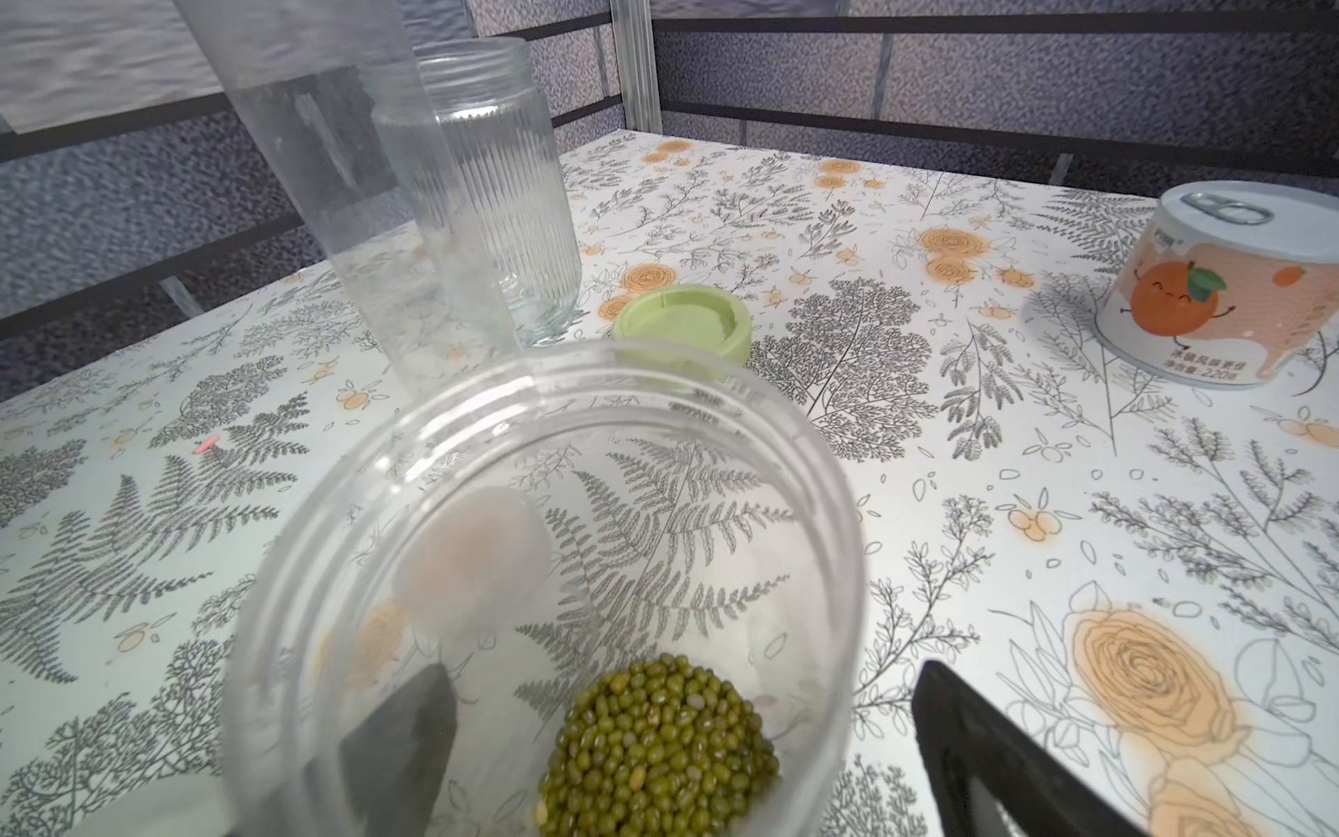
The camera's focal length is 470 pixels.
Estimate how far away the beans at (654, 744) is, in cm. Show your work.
Actual span ≈ 6.0 cm
Opposite edges: (555, 744), (773, 744)
Span in the image = 773 - 555 = 218 px
Depth = focal length · actual span / span in the image = 470 · 6.0 / 218 = 12.9 cm
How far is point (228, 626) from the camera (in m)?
0.175
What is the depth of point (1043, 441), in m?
0.208
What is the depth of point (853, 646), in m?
0.150
